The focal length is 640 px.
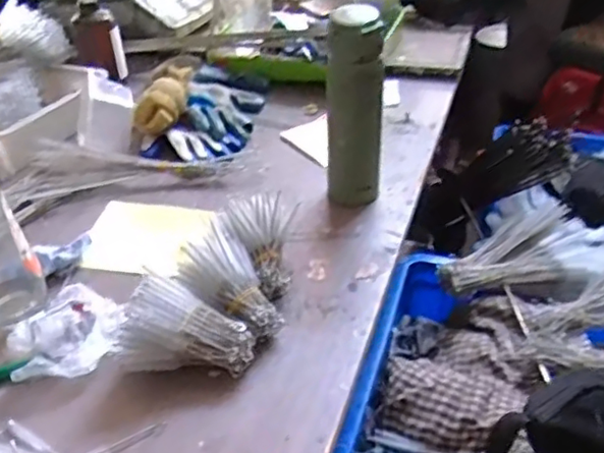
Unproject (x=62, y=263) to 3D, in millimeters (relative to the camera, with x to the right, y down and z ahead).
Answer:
(-257, 39, 678)

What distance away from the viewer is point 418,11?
1272 millimetres

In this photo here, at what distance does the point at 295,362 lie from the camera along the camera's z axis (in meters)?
0.564

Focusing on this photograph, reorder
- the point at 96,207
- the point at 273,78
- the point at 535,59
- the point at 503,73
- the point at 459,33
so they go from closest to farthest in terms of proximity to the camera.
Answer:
1. the point at 96,207
2. the point at 273,78
3. the point at 459,33
4. the point at 535,59
5. the point at 503,73

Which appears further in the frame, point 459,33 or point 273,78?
point 459,33

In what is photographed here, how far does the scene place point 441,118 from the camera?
94.1cm

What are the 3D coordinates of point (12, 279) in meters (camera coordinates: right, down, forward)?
(-0.297, 0.055, 0.648)

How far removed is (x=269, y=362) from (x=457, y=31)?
0.842 m

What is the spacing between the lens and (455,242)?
1393 millimetres

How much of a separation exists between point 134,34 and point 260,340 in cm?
82.6

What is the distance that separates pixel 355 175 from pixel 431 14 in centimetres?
63.2

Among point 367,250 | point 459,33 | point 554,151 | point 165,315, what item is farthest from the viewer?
point 459,33

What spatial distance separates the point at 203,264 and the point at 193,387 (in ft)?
0.380

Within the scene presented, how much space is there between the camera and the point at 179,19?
47.49 inches

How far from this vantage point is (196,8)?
49.18 inches

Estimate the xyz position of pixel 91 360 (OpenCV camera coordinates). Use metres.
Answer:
(-0.189, 0.121, 0.563)

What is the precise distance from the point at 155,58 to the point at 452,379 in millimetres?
860

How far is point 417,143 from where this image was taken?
896 mm

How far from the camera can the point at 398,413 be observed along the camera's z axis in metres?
0.681

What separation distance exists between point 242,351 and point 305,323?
8.3cm

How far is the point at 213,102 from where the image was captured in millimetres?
973

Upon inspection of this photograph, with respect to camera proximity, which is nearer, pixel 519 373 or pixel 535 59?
pixel 519 373

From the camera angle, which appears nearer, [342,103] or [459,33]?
[342,103]
